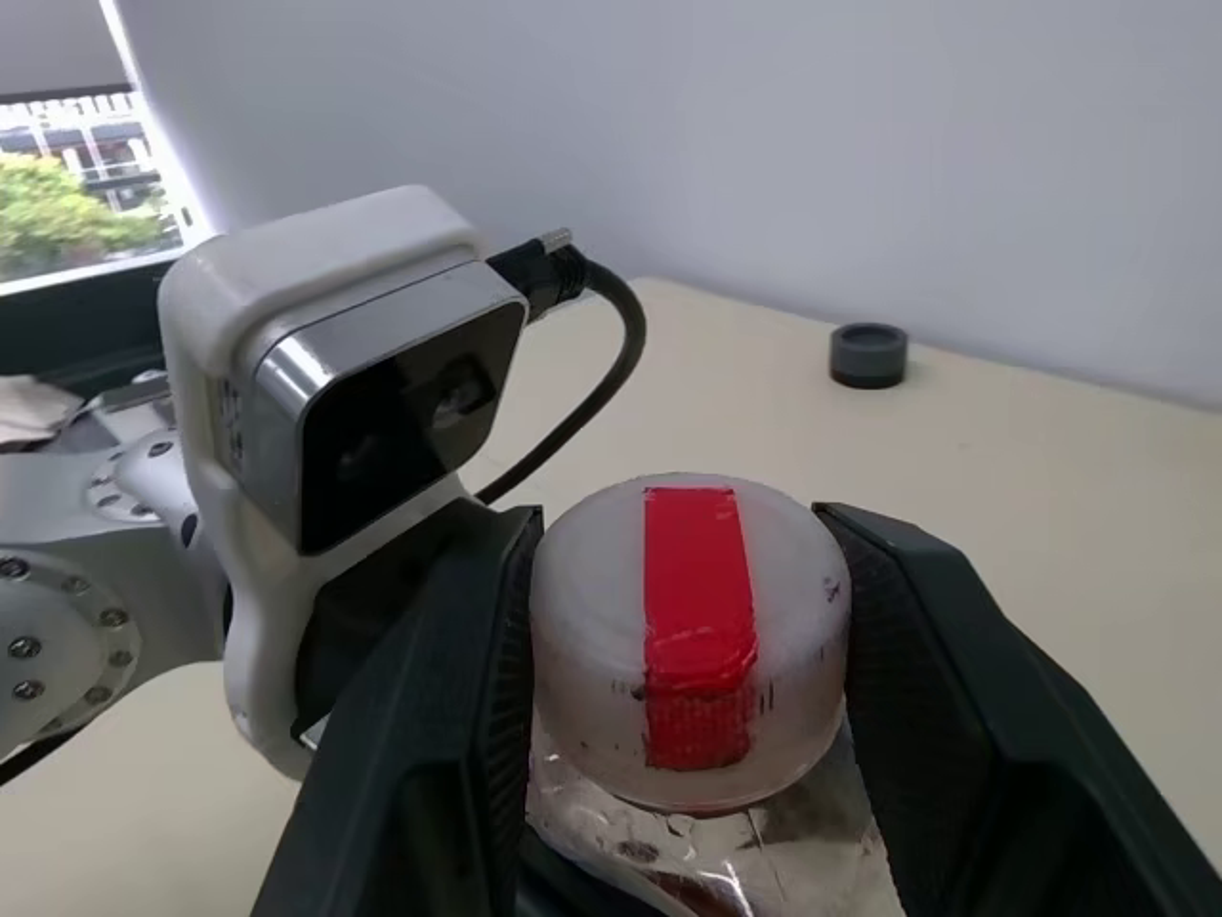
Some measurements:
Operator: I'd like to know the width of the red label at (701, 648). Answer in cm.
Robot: Approx. 1.1 cm
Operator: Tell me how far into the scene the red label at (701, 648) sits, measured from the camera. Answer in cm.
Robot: Approx. 7.5 cm
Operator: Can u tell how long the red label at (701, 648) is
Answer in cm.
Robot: Approx. 3.2 cm
